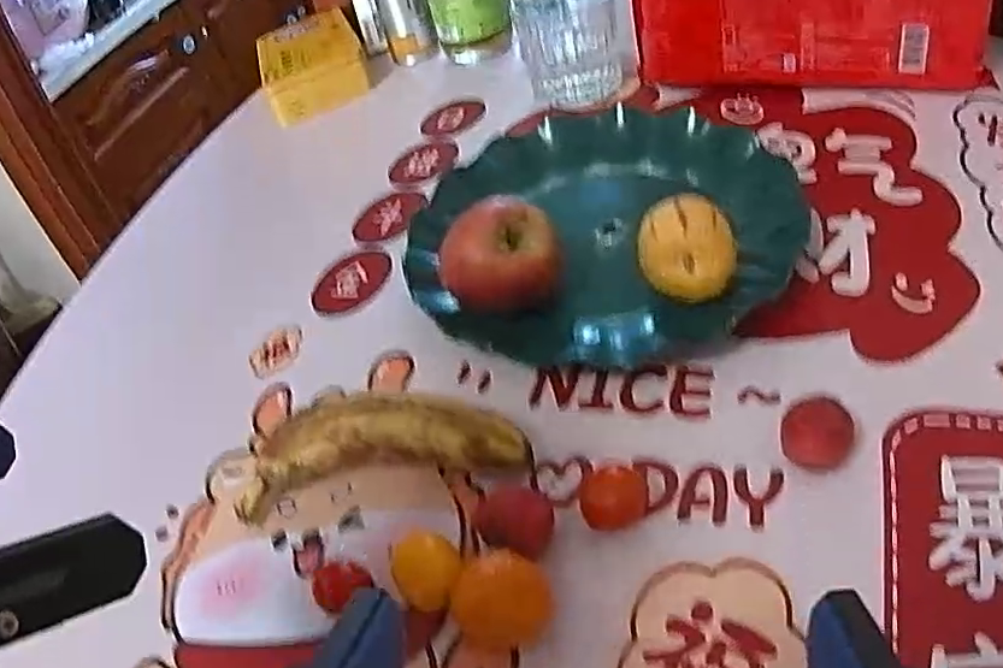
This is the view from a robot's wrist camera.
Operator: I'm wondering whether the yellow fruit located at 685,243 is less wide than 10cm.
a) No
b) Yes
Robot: b
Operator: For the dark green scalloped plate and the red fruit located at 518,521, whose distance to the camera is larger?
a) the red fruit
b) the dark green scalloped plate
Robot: b
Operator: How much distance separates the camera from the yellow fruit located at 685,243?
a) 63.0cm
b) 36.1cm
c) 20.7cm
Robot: b
